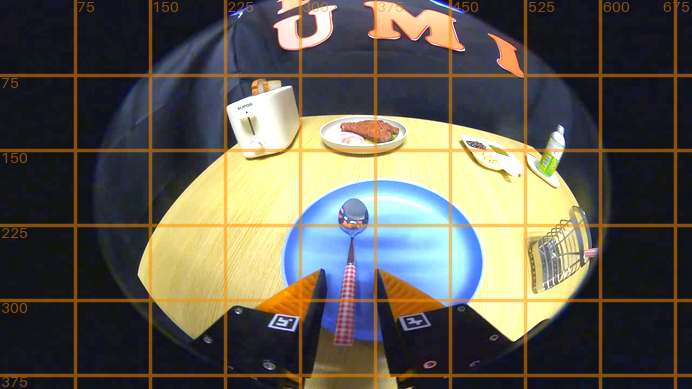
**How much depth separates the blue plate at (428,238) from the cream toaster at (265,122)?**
Around 0.115 m

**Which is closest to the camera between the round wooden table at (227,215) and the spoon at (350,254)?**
The spoon

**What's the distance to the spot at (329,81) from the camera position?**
Around 0.530 m

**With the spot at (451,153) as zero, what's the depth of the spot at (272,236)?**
Around -0.136 m

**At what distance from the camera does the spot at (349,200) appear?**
Around 0.217 m

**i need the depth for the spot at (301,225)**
Around 0.182 m

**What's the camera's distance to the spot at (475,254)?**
Around 0.140 m

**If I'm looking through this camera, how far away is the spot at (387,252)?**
Around 0.175 m

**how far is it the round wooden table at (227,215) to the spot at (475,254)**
Around 0.336 m

